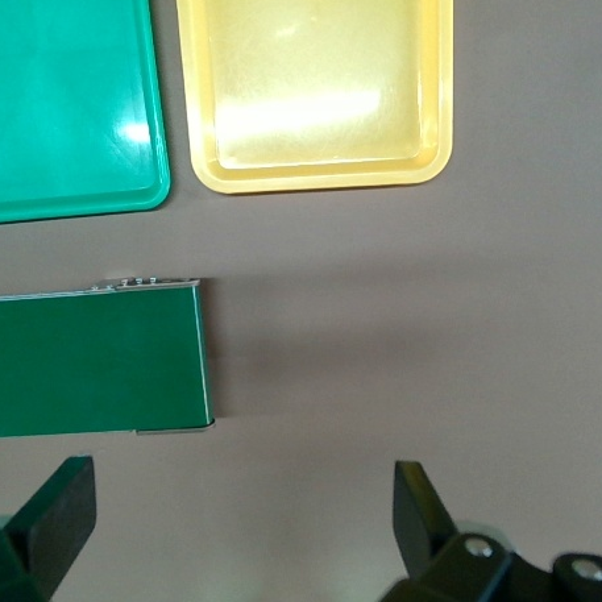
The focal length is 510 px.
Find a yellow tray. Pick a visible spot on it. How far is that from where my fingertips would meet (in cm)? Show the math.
Where the fingertips would meet: pixel (249, 473), depth ≈ 16.4 cm
Yellow tray: pixel (319, 69), depth ≈ 52.6 cm
Ahead = object depth - fingertip depth = 52.6 - 16.4 = 36.2 cm
Right of the fingertips ≈ 4.9 cm
Down from the fingertips ≈ -28.6 cm
Distance = √(ahead² + right² + down²) = √(36.2² + 4.9² + (-28.6)²) = 46.4 cm
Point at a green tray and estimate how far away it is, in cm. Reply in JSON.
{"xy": [32, 65], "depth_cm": 53.2}
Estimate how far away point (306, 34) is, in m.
0.519
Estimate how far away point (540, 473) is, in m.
0.610
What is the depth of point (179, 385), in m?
0.527
